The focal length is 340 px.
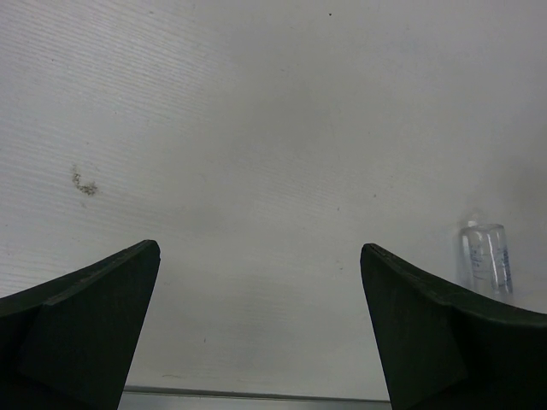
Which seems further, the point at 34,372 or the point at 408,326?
the point at 408,326

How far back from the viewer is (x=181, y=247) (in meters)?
0.250

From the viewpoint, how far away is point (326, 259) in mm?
292

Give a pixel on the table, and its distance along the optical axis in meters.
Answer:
[256,102], 0.259 meters

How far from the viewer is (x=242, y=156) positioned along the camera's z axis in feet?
0.850

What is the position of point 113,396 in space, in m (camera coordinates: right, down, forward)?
(-0.052, 0.061, 0.109)

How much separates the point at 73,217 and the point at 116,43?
0.121 metres

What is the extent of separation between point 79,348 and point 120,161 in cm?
16.7

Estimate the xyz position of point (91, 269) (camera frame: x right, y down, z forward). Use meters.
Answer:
(-0.057, 0.019, 0.106)

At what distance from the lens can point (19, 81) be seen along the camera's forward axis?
0.679 ft

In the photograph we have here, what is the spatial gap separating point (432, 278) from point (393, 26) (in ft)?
0.895

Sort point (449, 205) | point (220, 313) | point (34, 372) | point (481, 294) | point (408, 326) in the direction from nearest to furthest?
point (34, 372) → point (408, 326) → point (220, 313) → point (449, 205) → point (481, 294)

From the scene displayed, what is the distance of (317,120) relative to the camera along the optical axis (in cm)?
27.7

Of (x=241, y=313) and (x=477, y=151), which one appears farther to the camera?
(x=477, y=151)

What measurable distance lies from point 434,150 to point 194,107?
229mm

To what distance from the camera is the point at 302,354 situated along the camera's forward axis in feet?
0.965

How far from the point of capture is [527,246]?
378 millimetres

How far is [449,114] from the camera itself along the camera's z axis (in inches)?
12.74
